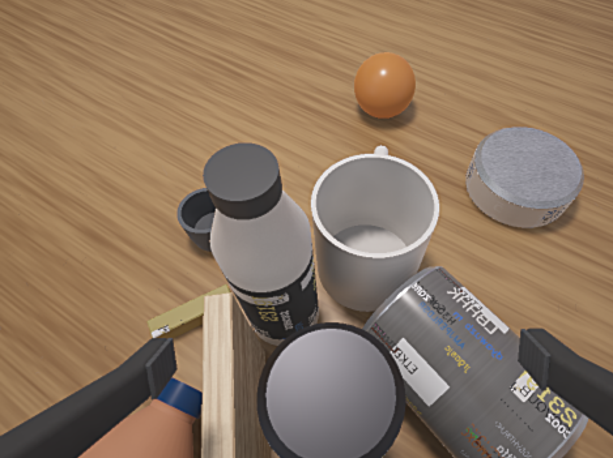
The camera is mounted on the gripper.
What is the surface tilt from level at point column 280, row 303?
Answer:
~90 deg
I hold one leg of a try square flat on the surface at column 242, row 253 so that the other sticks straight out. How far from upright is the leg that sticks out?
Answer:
~69 deg
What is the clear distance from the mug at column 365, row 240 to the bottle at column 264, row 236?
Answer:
~0.3 in
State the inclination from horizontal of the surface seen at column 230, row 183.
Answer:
~0 deg
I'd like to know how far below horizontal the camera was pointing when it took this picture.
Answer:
~57 deg
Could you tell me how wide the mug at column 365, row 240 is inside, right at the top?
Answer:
~2.8 in
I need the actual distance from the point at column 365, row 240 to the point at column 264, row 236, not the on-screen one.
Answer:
~6.2 in
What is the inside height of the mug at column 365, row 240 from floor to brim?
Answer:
~3.1 in
